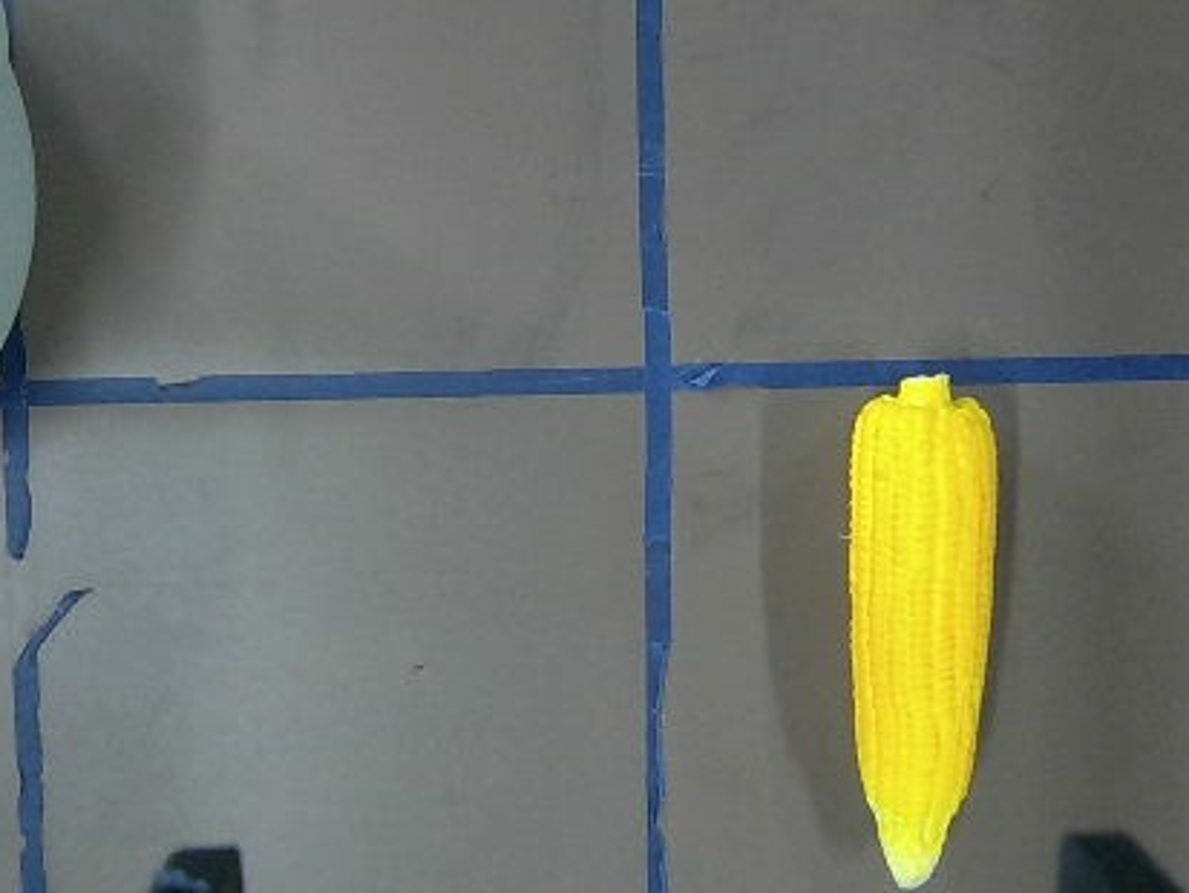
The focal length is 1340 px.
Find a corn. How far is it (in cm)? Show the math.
Position in the image: (925, 456)
Edges: (922, 378), (922, 882)
Apparent span = 882 - 378 = 504 px
True span ≈ 18.5 cm
Depth = focal length * true span / apparent span = 1340 * 18.5 / 504 = 49.2 cm
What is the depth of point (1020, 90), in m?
0.494
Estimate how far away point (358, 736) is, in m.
0.513
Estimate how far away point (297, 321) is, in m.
0.502
